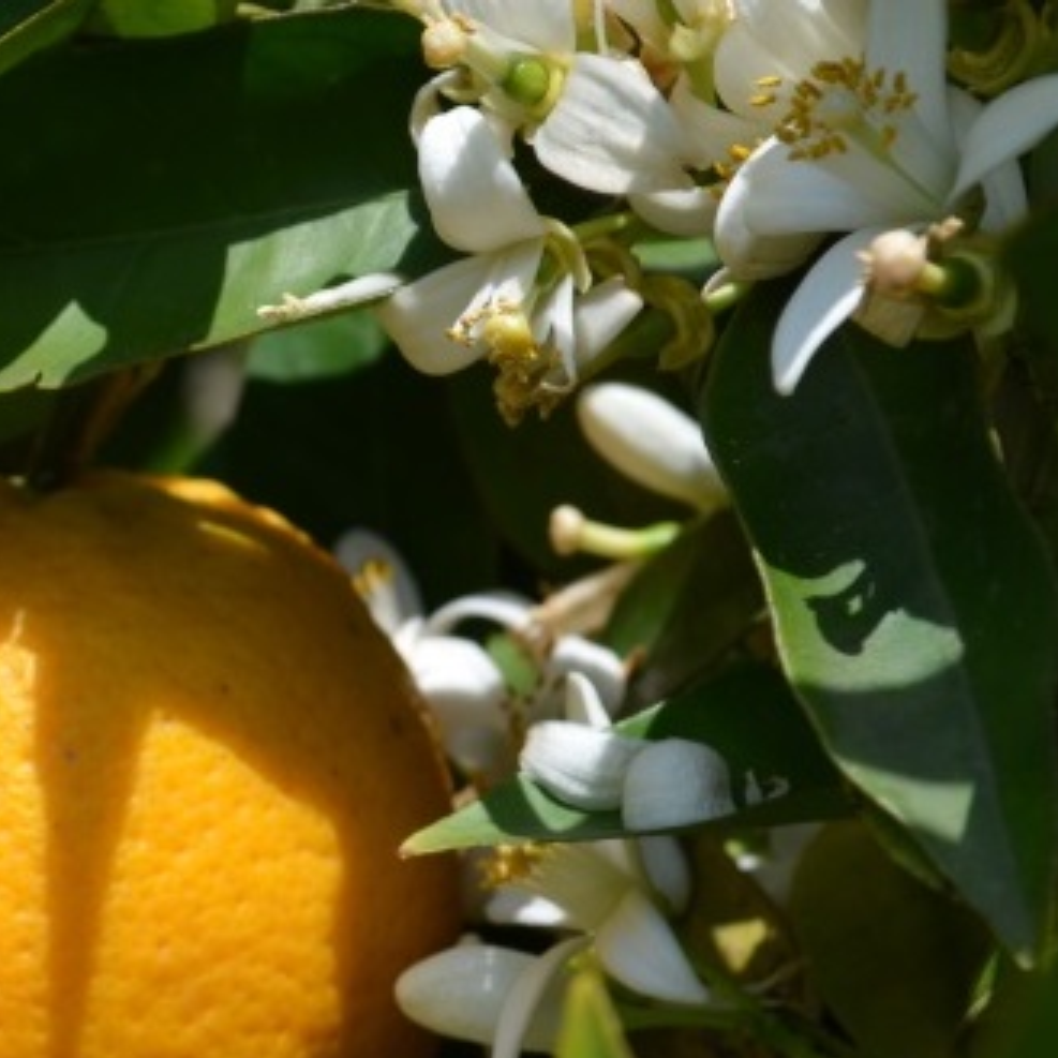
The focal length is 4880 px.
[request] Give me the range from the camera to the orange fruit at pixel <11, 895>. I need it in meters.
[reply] 0.409 m, roughly.
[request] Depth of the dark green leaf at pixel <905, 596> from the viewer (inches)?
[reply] It's roughly 15.4 in from the lens.
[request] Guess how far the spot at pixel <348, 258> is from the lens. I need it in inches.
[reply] I'd say 16.7 in.
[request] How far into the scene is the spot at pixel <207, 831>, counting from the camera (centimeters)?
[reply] Approximately 41.7 cm.
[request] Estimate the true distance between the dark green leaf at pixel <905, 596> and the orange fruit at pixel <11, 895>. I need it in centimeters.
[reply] They're about 7.8 cm apart.
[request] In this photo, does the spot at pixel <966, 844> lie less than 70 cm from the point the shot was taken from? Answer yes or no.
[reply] yes
